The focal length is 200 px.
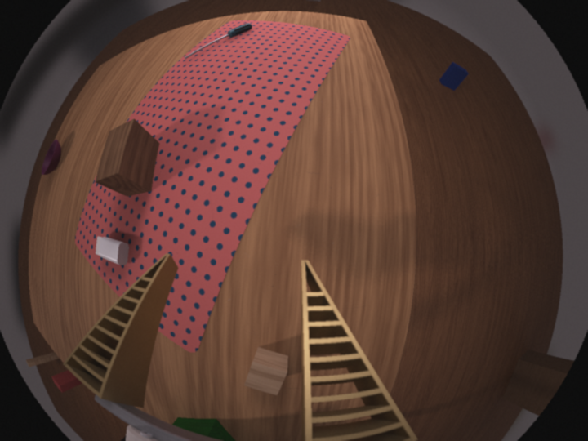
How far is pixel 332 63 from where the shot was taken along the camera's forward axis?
0.20 meters

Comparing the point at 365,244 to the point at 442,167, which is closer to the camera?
the point at 365,244

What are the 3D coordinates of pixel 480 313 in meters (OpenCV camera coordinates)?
(1.233, 0.613, 0.758)

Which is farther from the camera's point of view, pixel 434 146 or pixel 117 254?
pixel 434 146

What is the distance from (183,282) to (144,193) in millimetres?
103

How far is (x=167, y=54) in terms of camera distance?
8.35 inches

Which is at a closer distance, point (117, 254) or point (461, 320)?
point (117, 254)

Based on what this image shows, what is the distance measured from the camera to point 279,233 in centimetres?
15.6

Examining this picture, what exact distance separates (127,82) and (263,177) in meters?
0.36

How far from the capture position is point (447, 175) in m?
0.92

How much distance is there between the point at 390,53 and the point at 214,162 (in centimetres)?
198.1

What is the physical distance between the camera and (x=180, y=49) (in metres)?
0.21

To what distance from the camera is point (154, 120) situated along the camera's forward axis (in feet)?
0.59

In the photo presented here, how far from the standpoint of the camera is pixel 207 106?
180mm

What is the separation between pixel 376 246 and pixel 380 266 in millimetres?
18

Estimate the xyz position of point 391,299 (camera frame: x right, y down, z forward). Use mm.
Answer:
(85, 69, 146)

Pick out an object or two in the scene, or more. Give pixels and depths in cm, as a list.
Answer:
- plug [112, 250]: 13.4 cm
- block [128, 160]: 12.3 cm
- screwdriver [230, 34]: 20.3 cm

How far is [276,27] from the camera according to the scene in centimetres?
21.8
